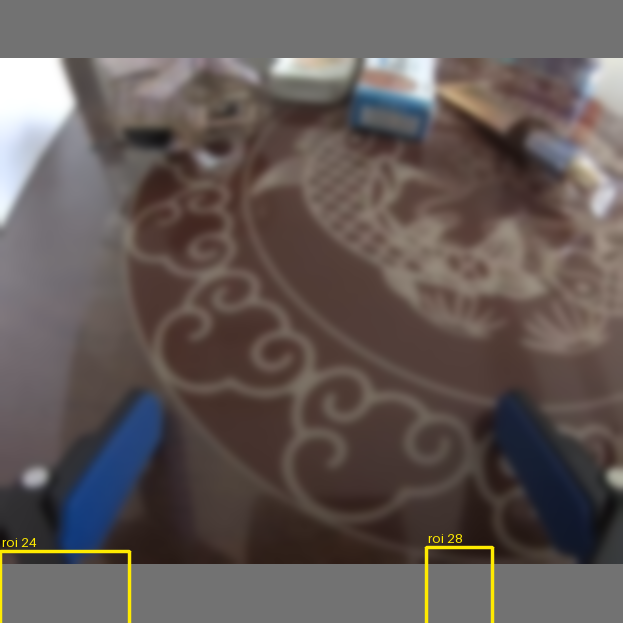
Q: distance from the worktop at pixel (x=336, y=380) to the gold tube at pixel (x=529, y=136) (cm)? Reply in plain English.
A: My estimate is 15.4 centimeters.
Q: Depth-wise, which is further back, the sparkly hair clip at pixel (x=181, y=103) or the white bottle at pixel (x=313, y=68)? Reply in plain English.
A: The white bottle.
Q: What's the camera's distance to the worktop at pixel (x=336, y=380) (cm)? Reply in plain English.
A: It's roughly 12.7 centimeters from the lens.
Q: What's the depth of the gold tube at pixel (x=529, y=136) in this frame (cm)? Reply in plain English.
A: 16.4 centimeters, roughly.
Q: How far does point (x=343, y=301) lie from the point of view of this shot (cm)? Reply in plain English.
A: Roughly 14.2 centimeters.
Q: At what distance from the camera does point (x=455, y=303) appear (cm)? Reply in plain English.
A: Somewhere near 13.9 centimeters.
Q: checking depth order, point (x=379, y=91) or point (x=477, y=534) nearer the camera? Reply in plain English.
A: Point (x=477, y=534) is nearer the lens.
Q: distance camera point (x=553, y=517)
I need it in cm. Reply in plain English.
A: Maybe 6.8 centimeters.
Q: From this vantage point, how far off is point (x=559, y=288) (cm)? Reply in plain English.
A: Somewhere near 14.1 centimeters.
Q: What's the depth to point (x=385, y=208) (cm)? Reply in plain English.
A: The depth is 16.5 centimeters.
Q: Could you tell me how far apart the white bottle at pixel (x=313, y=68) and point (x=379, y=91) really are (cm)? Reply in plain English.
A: Close to 5.8 centimeters.
